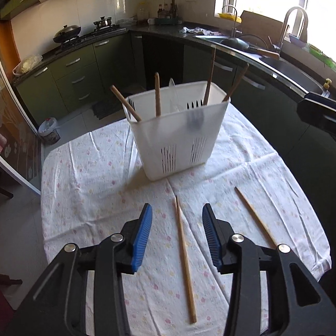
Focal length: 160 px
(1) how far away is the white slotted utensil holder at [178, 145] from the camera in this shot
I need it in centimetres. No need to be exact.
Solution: It's about 24 centimetres away.
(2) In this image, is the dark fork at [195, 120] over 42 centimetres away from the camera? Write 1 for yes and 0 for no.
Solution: 0
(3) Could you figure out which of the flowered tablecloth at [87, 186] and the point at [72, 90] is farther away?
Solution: The point at [72, 90] sits farther back.
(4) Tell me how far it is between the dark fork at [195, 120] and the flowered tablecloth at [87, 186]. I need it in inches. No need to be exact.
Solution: Close to 10 inches.
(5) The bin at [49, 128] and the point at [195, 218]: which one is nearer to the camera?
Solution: Closer: the point at [195, 218]
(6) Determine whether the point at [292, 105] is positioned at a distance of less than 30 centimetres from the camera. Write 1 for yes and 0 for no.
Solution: 0
